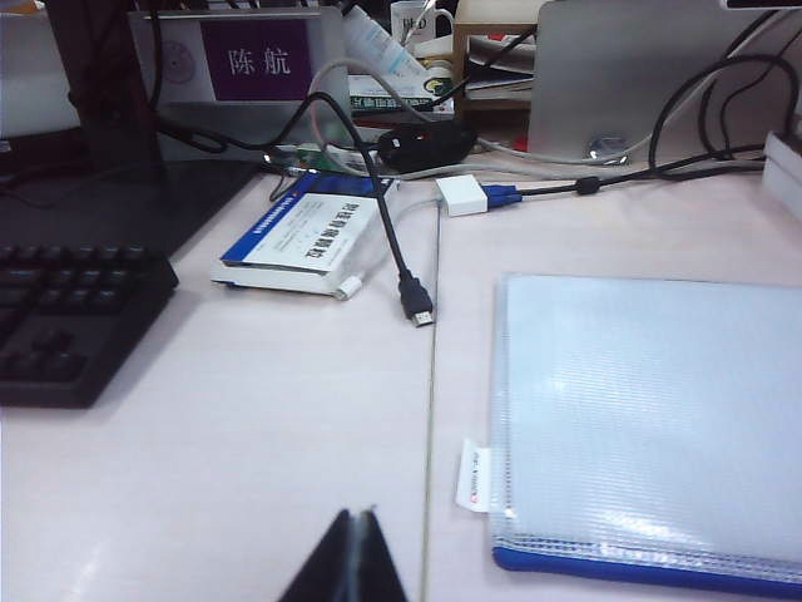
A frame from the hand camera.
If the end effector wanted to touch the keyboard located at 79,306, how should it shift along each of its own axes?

left 20.8 centimetres / down 10.2 centimetres / forward 25.6 centimetres

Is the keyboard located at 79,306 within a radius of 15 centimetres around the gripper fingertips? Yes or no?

no

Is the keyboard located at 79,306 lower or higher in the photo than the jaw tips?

higher

